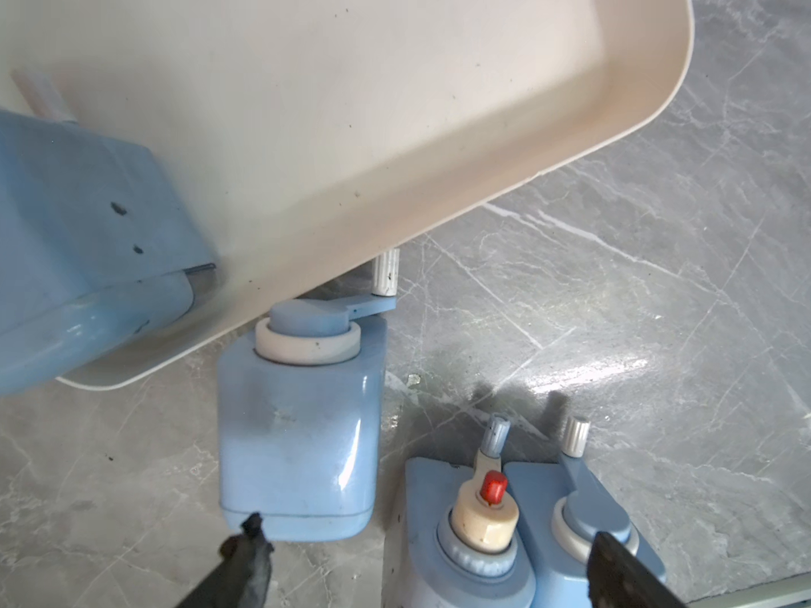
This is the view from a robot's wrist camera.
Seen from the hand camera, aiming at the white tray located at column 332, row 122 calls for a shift up.
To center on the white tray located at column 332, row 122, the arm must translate left.
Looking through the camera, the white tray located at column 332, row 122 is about 168mm away.
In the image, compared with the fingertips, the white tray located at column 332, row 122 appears higher.
